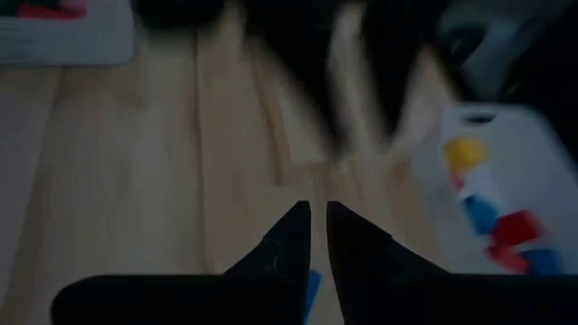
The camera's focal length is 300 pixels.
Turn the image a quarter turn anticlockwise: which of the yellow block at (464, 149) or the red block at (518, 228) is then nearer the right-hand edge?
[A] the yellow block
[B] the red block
B
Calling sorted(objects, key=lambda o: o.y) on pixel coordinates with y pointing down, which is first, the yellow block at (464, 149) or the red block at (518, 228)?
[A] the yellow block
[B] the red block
A
